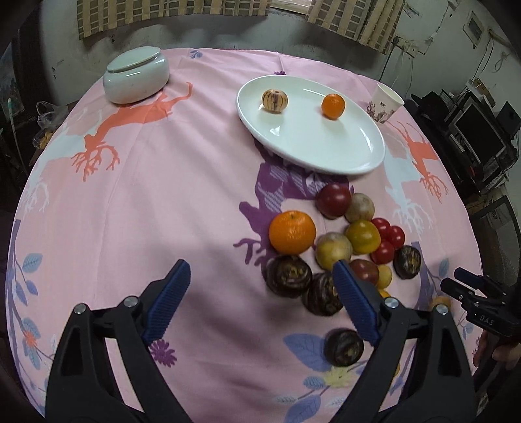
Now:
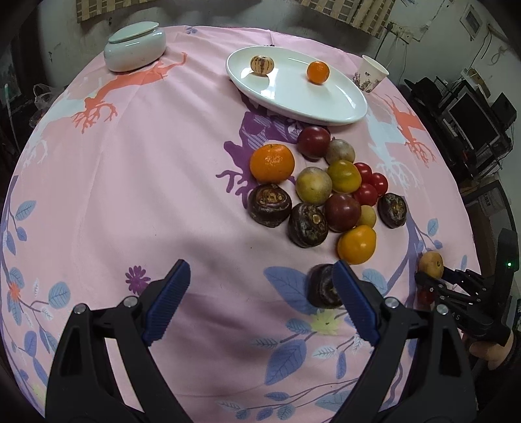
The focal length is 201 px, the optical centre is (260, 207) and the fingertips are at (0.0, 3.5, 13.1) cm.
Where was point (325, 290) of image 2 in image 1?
[341, 354]
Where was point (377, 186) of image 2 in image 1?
[394, 241]
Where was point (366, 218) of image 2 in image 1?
[383, 280]
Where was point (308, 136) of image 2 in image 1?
[328, 195]
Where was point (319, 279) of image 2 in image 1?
[336, 344]
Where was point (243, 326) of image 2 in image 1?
[264, 387]
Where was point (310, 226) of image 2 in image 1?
[330, 300]
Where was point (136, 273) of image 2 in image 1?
[160, 346]
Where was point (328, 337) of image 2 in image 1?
[340, 389]
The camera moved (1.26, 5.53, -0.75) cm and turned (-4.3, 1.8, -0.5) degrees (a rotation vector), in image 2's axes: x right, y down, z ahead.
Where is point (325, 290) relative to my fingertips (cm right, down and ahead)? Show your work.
Same point in image 1: (341, 354)
Lens distortion: too large to triangulate
Depth ≈ 15.8 cm
Right of the camera ≈ 5.7 cm
Down from the camera ≈ 7.3 cm
From the fingertips = (right, down, depth) − fingertips = (5.7, 7.3, 15.8) − (0.0, 3.5, 13.1) = (5.7, 3.8, 2.7) cm
Between the fingers? no
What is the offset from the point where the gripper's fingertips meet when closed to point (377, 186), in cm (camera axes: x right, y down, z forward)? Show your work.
Same point in image 1: (394, 241)
Lens distortion: too large to triangulate
Depth ≈ 22.4 cm
Right of the camera ≈ 15.0 cm
Down from the camera ≈ -2.7 cm
From the fingertips = (right, down, depth) − fingertips = (15.0, -2.7, 22.4) − (0.0, 3.5, 13.1) = (15.0, -6.2, 9.3) cm
Between the fingers? no
